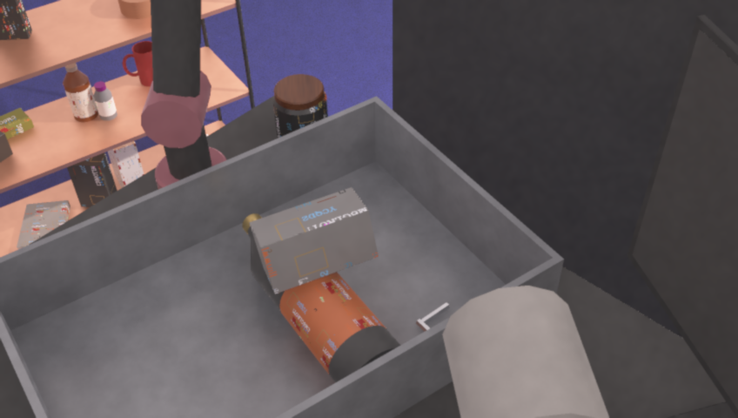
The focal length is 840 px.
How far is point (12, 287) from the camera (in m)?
1.06
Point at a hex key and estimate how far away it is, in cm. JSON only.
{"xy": [432, 316], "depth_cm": 109.6}
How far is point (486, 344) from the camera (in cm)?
62.1
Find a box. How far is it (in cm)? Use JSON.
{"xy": [314, 239], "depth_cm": 100.3}
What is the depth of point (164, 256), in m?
1.19
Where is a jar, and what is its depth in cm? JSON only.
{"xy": [298, 103], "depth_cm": 126.5}
